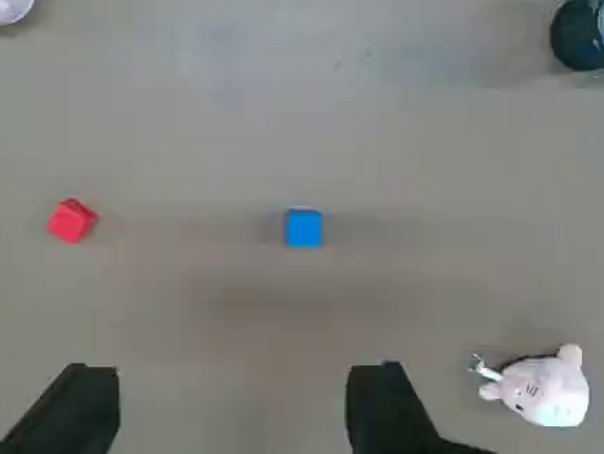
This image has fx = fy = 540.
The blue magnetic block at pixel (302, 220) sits 57.9 centimetres from the camera.
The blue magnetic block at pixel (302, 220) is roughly 3.9 centimetres across.
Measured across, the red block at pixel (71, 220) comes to 4.0 centimetres.
